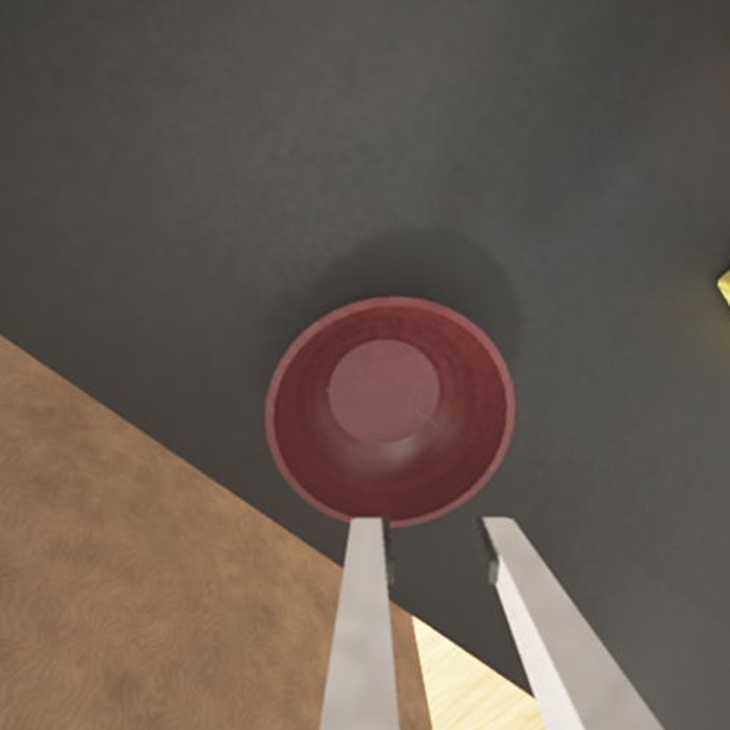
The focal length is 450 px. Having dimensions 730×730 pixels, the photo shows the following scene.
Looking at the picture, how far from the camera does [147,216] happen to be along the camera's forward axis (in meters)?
0.175

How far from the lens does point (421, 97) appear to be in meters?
0.167

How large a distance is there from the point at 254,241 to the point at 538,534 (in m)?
0.195

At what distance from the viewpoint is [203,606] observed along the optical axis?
1.375ft

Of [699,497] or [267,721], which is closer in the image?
[699,497]

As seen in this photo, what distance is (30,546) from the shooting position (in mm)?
351

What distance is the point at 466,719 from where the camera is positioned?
1.303 m

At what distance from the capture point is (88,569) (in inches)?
14.54

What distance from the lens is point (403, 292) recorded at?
18.7 cm

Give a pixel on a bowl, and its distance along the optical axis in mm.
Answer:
(390, 411), 198 mm

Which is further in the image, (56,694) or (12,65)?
(56,694)

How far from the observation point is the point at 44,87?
6.33 inches

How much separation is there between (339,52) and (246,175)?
2.13 inches

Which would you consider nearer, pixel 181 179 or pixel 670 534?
pixel 181 179

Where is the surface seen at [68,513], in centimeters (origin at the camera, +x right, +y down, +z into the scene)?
(-26.5, 13.3, 39.6)

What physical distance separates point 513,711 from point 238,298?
161.0cm

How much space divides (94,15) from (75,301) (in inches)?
3.97

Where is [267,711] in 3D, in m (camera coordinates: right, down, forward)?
(-0.085, 0.300, 0.382)
